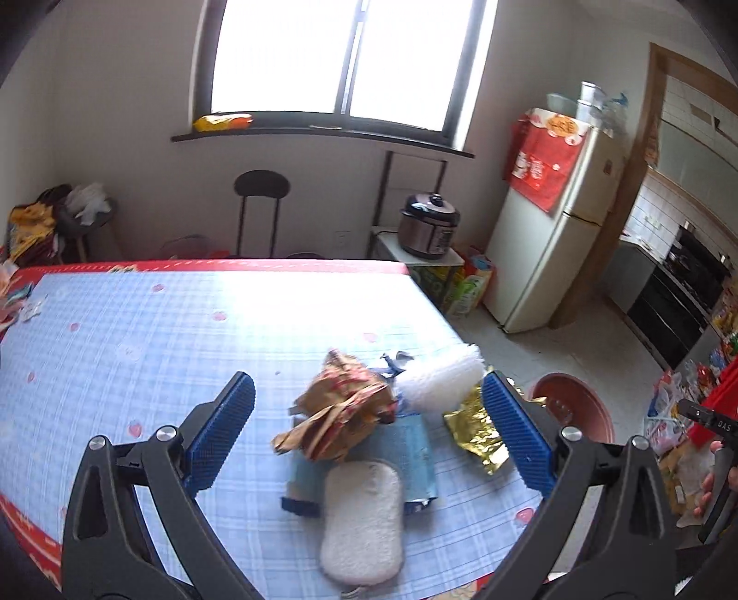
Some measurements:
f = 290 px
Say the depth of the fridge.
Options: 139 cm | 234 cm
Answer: 139 cm
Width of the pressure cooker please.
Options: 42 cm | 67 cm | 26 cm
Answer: 26 cm
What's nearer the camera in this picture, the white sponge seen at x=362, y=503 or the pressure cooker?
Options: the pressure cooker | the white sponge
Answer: the white sponge
